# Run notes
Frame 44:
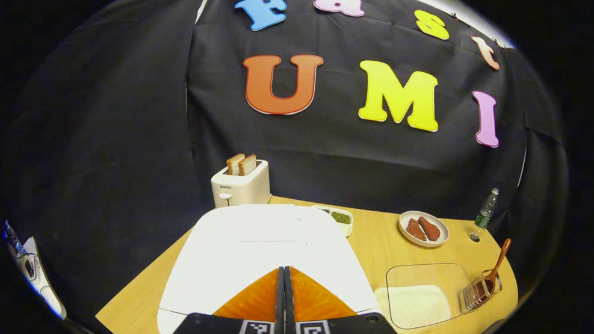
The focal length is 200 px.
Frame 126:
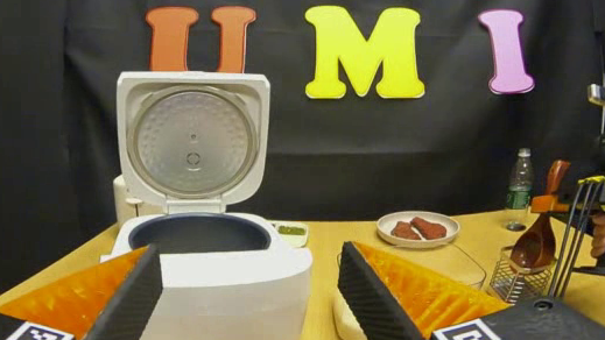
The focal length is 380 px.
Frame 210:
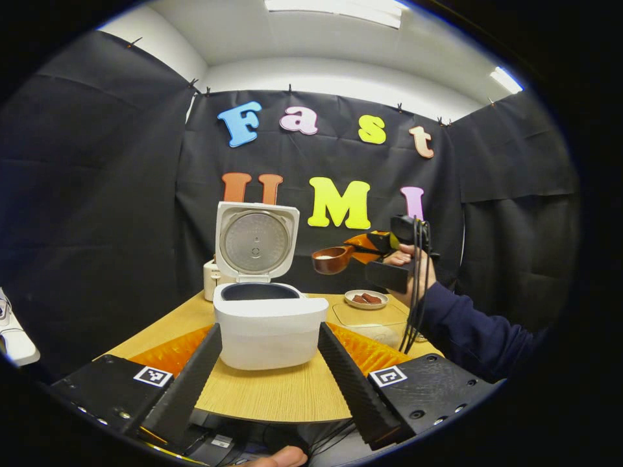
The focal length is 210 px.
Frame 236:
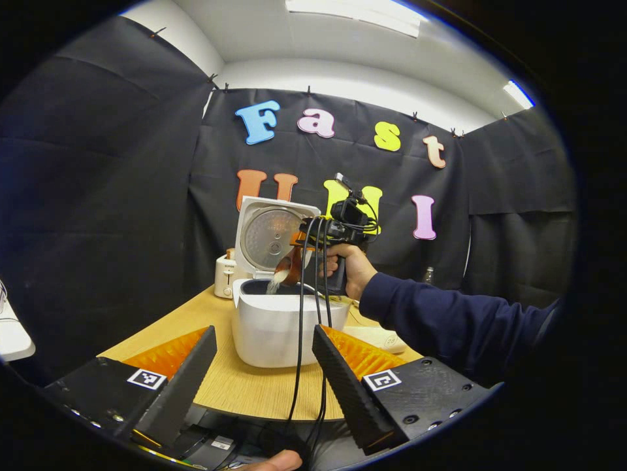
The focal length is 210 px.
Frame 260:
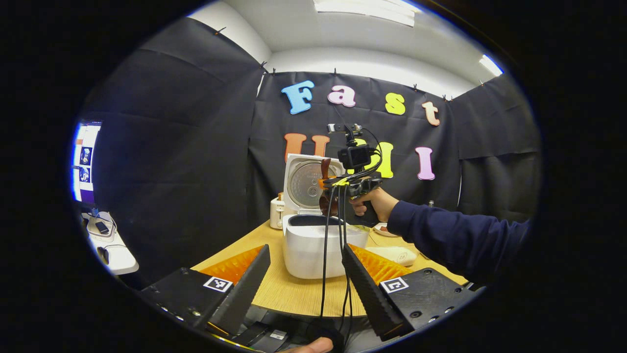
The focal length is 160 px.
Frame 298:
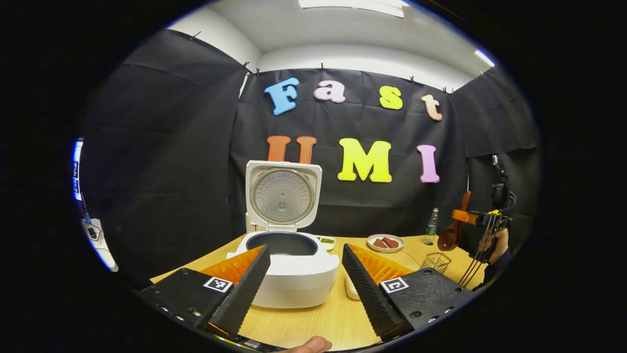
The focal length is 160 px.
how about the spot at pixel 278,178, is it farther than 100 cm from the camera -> no
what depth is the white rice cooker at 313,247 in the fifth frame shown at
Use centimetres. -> Its depth is about 31 cm.
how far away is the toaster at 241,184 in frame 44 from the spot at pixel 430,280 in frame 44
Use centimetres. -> Looks like 55 cm.
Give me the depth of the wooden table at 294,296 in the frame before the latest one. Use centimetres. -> The wooden table at 294,296 in the frame before the latest one sits about 26 cm away.
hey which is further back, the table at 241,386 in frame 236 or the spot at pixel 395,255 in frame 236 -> The farther one is the spot at pixel 395,255 in frame 236.
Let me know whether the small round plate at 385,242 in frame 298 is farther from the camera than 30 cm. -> yes
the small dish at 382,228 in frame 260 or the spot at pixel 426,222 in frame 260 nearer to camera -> The spot at pixel 426,222 in frame 260, by the look of it.
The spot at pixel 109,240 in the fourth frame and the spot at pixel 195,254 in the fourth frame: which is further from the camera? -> The spot at pixel 195,254 in the fourth frame is further away.
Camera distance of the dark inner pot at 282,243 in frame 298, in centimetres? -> It's about 43 cm away.
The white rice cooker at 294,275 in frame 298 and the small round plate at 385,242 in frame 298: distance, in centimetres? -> Roughly 63 cm in a straight line.
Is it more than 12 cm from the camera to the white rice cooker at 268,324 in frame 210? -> yes
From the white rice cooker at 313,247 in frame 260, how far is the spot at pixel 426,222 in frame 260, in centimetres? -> 24 cm or so.
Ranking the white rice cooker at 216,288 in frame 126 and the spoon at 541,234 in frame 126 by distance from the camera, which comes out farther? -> The more distant is the spoon.
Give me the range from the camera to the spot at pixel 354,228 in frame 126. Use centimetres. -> The camera is 89 cm from the spot at pixel 354,228 in frame 126.
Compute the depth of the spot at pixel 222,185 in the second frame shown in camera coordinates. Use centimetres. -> Estimated at 56 cm.
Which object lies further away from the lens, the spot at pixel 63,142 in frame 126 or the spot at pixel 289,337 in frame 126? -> the spot at pixel 63,142 in frame 126
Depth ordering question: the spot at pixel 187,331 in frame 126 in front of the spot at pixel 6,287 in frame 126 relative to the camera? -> yes
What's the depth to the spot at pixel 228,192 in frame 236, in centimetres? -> Looks like 95 cm.
